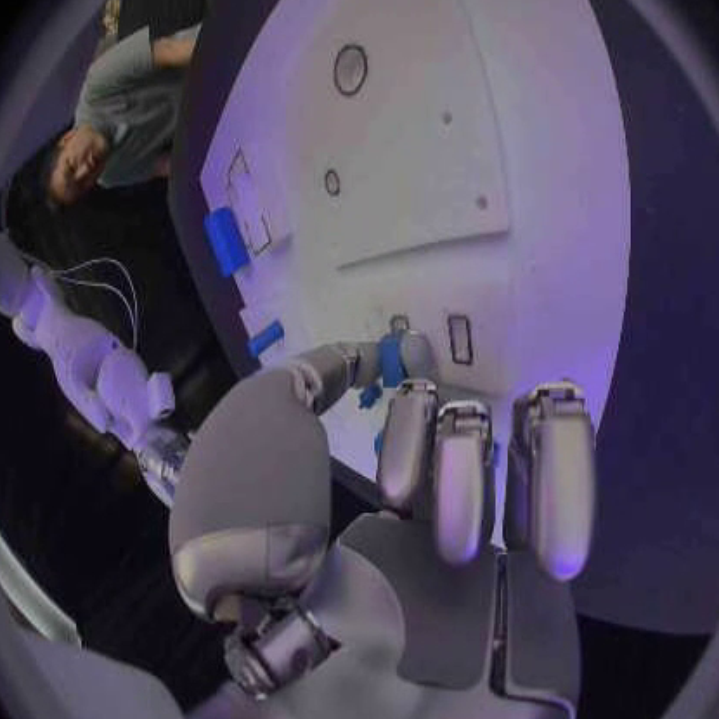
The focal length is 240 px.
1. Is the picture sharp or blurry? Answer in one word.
Blurry
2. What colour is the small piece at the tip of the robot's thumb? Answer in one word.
Blue
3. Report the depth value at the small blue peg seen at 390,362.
~13.3 centimeters
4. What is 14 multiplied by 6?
It is 84
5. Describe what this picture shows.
A grey robotic hand reaches over a white board with black outlined shapes and blue pieces, while a person and another robot arm are visible off to the left.
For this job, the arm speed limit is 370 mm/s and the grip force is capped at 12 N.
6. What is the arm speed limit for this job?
The arm speed limit is 370 mm/s.
